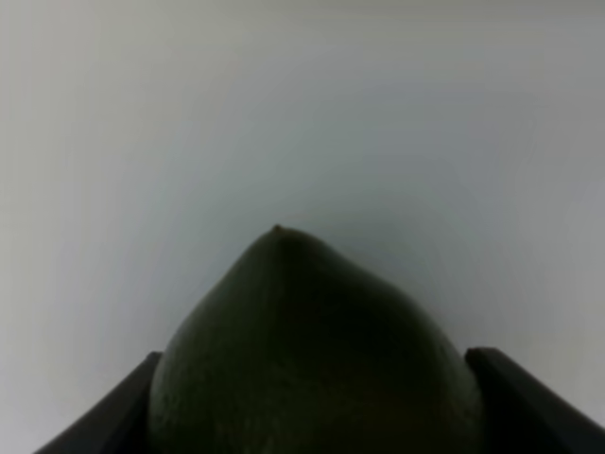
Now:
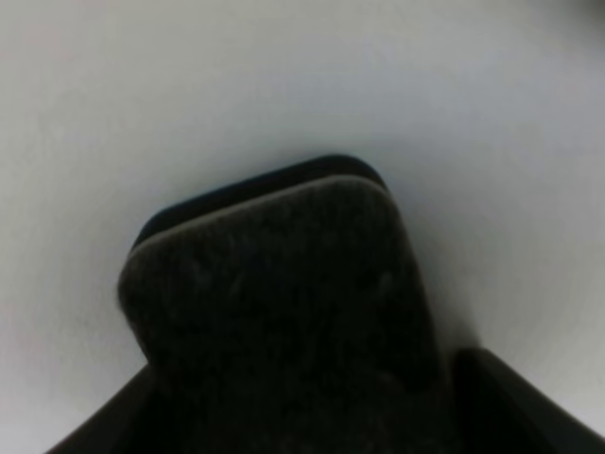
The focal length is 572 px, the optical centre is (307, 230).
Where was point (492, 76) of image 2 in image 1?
out of view
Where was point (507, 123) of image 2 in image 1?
out of view
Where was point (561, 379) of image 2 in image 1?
out of view
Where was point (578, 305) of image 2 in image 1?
out of view
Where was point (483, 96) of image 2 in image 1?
out of view
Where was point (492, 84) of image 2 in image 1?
out of view
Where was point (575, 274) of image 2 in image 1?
out of view
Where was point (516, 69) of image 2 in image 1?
out of view
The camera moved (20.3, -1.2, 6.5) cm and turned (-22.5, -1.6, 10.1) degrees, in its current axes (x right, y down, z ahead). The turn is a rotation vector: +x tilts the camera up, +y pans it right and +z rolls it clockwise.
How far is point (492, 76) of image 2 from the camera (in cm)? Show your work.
Match in image 1: out of view, so can't triangulate
Depth ≈ 10.1 cm
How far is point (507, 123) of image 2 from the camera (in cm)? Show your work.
Match in image 1: out of view, so can't triangulate
Depth ≈ 10.4 cm
